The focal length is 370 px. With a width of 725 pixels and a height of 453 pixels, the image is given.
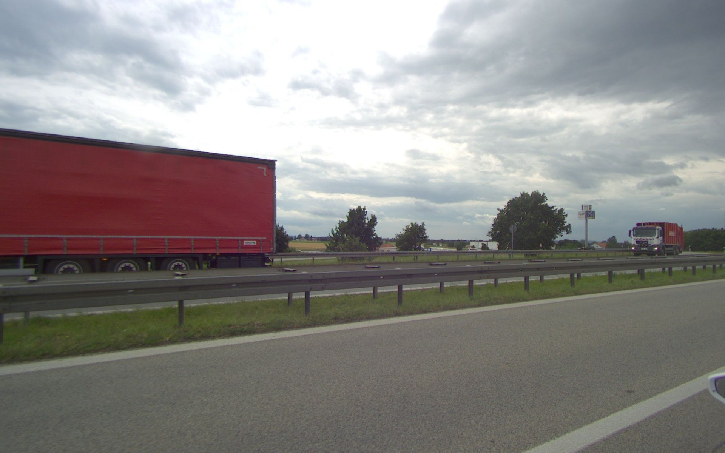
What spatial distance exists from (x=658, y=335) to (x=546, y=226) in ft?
179

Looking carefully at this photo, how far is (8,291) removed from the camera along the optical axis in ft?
14.2

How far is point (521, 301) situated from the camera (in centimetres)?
745

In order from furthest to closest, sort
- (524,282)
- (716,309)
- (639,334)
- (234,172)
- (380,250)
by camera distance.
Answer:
(380,250) > (234,172) > (524,282) > (716,309) > (639,334)

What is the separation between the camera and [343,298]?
7688 mm

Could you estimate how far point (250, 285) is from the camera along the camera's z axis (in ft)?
18.9

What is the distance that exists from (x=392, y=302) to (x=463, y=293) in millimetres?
1933

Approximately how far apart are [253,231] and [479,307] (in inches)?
330

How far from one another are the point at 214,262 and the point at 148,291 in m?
2.04

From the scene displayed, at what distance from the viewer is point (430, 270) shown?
761cm

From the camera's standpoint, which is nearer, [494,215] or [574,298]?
[574,298]

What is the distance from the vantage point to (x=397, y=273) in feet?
23.4

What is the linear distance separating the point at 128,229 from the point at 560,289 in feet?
38.6

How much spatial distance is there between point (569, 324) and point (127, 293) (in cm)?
632

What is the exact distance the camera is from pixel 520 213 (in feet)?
192

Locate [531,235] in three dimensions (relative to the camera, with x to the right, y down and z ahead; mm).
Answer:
(24571, 910, 54998)

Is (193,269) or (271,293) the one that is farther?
(271,293)

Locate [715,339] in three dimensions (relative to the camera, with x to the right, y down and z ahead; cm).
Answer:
(483, 146, 512)

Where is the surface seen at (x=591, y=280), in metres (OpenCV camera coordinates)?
(6.45, 1.41, 10.62)

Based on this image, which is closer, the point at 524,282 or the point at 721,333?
the point at 721,333

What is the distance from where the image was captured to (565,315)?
6328 millimetres

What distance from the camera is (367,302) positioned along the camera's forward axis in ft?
23.3

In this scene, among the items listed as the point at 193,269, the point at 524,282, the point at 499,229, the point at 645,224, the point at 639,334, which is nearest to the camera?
the point at 639,334
